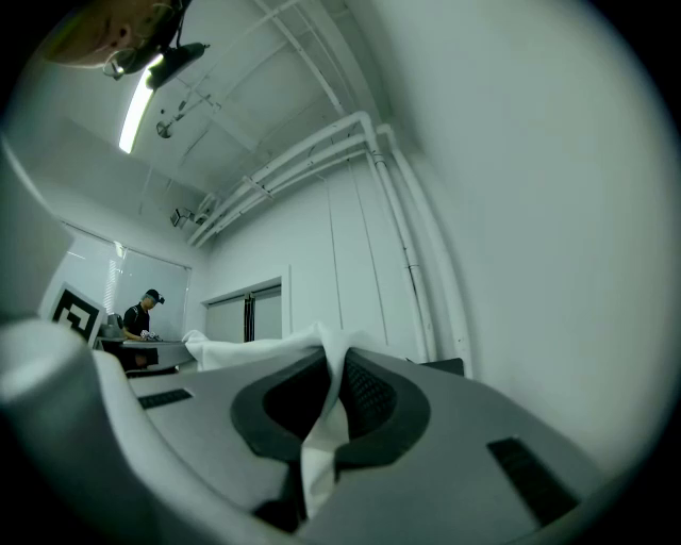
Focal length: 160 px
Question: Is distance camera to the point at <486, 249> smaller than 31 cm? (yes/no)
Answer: no

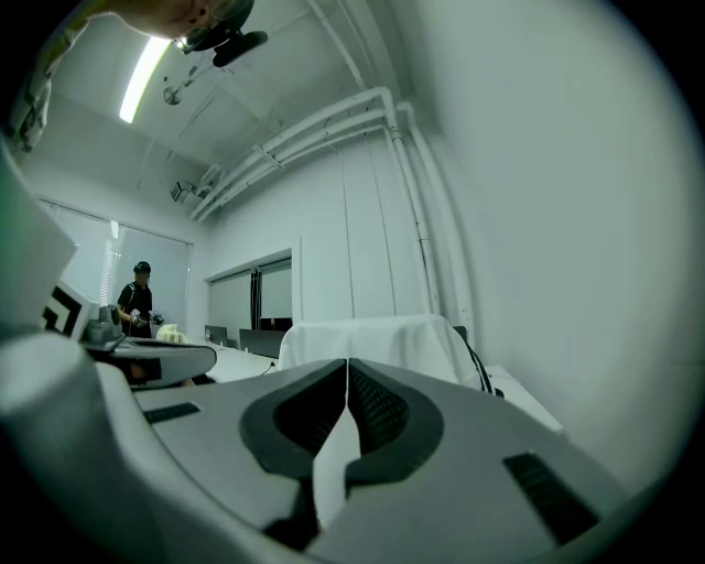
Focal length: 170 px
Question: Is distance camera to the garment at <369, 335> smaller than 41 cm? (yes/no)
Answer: yes

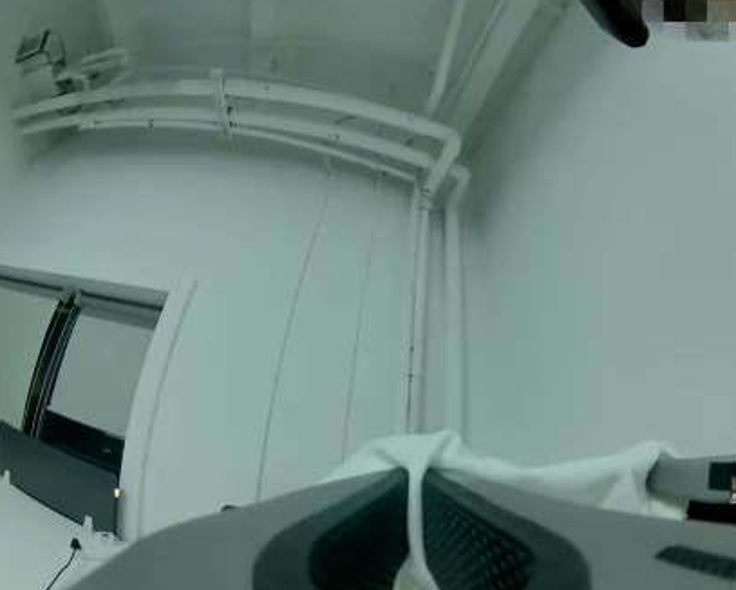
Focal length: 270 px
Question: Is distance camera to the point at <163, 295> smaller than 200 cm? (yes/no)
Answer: yes

